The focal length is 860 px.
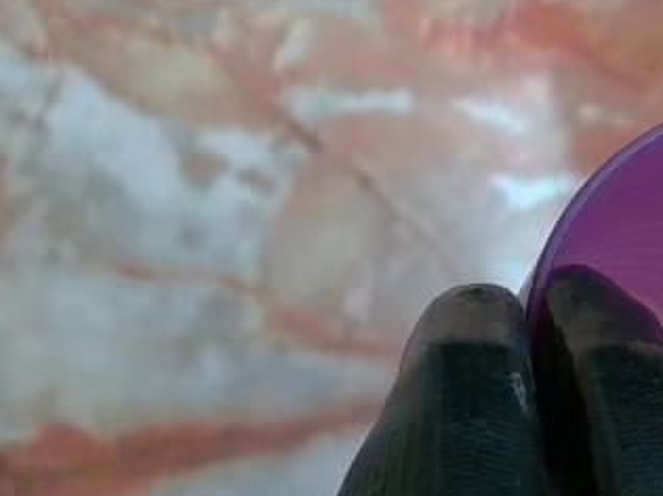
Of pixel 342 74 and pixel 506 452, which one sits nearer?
pixel 506 452

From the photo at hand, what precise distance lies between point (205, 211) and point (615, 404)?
18.1 centimetres

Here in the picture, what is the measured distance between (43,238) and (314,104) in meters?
0.084

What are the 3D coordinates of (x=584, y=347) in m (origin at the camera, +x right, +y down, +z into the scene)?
(0.022, 0.009, 0.074)

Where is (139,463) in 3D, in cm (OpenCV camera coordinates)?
(-4.3, 4.9, 20.2)

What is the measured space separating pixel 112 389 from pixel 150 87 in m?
0.093

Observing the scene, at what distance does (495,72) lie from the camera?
270 mm

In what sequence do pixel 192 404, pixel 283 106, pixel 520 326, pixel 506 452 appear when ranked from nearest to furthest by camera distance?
pixel 506 452 < pixel 520 326 < pixel 192 404 < pixel 283 106

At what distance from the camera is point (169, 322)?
8.64 inches

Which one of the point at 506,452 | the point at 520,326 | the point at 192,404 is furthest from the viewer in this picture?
the point at 192,404

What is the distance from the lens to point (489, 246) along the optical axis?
236 millimetres

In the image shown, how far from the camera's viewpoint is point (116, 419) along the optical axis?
0.207 meters

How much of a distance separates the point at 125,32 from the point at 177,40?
0.015m

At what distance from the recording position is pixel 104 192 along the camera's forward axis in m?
0.238

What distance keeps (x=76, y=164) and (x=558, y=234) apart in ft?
0.553

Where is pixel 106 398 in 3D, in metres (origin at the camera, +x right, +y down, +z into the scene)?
(-0.052, 0.036, 0.209)

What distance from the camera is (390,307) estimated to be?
225mm

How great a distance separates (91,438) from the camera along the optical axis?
8.04 inches

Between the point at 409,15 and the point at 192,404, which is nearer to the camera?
the point at 192,404

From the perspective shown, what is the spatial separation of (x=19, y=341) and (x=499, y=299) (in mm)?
157

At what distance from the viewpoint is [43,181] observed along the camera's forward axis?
23.8 cm

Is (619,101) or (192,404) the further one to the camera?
(619,101)

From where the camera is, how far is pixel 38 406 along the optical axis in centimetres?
20.7
